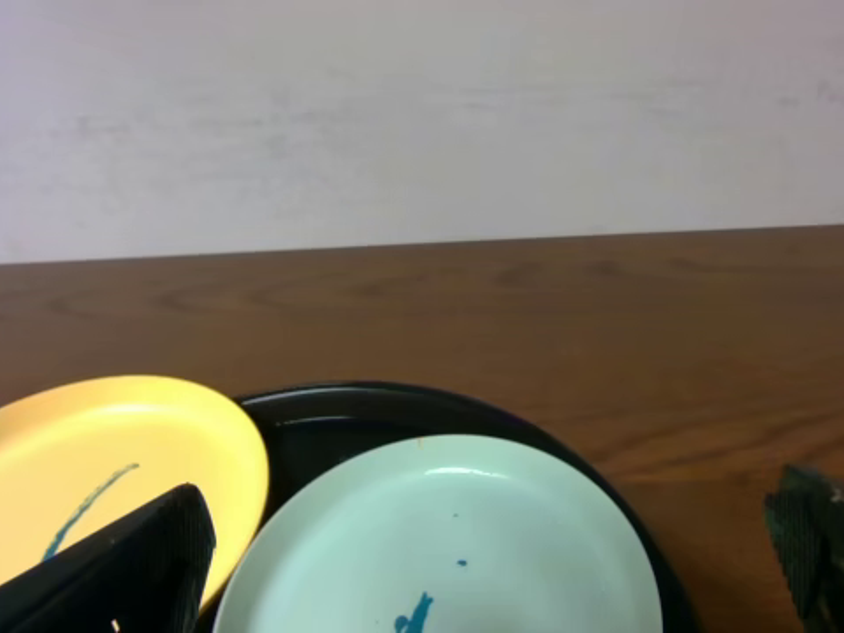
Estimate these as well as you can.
the yellow plate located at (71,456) horizontal offset from tool tip: Left: 22.8 cm
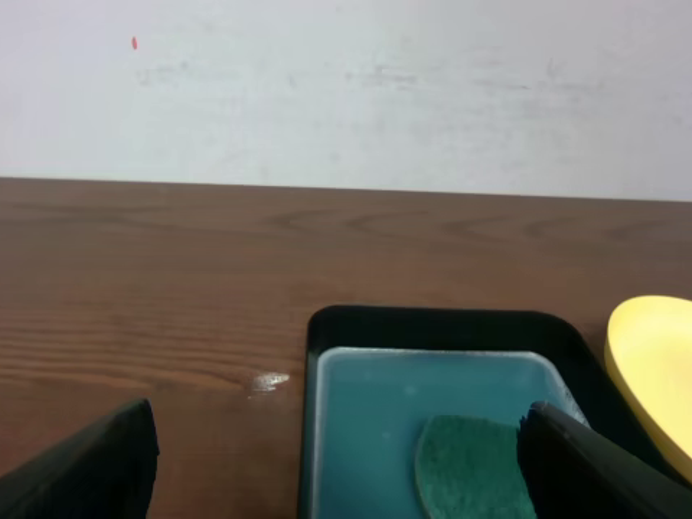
the sponge horizontal offset from tool tip: Right: 6.7 cm
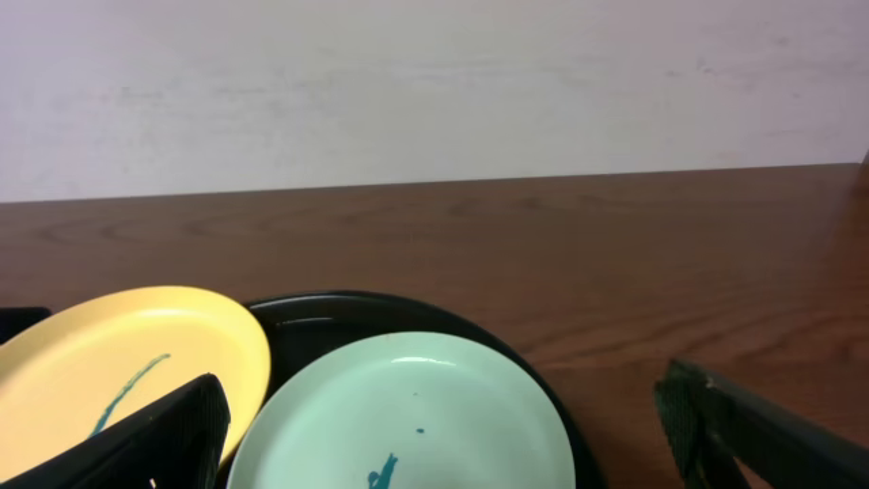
the yellow plate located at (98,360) horizontal offset from tool tip: Left: 23.6 cm
